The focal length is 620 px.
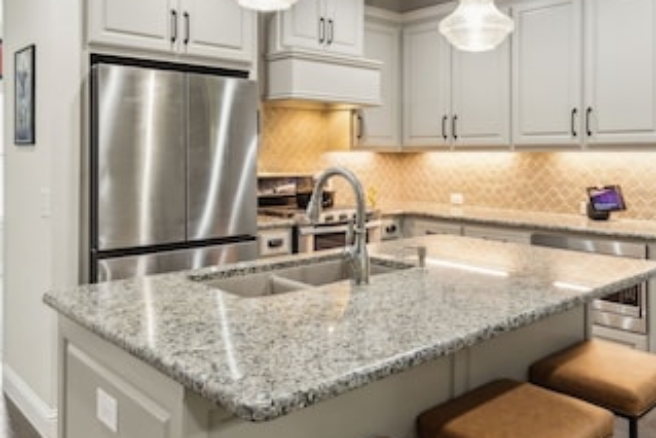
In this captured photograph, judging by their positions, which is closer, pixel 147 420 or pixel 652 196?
pixel 147 420

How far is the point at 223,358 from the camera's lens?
1.34m

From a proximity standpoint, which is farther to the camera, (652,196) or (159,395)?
(652,196)

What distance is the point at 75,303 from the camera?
1800 millimetres

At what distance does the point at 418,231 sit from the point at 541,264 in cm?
248

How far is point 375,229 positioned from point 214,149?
1673 mm

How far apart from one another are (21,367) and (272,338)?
262cm

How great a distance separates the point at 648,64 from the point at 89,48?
126 inches

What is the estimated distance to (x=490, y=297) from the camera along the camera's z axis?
6.08 feet

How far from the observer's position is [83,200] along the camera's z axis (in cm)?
310

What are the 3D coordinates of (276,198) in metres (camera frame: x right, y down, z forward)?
(-0.37, -0.17, 4.62)

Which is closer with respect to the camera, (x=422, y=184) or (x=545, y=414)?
(x=545, y=414)

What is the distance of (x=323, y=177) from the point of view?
203 centimetres

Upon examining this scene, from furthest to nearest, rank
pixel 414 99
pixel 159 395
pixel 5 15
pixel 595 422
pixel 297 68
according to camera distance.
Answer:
pixel 414 99 > pixel 297 68 > pixel 5 15 > pixel 595 422 > pixel 159 395

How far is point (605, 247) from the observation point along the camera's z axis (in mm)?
3660

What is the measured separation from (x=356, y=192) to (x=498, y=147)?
281 cm

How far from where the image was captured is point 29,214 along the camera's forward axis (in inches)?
132

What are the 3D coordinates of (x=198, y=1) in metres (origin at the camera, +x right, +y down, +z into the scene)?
(-0.73, -1.24, 3.42)

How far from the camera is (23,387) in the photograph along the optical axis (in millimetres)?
3503

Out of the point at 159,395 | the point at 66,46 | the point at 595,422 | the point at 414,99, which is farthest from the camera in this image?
the point at 414,99

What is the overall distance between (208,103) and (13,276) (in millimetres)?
1497

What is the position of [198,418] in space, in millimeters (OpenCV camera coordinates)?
(-269, 410, 1371)

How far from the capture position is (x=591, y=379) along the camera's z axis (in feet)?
6.92
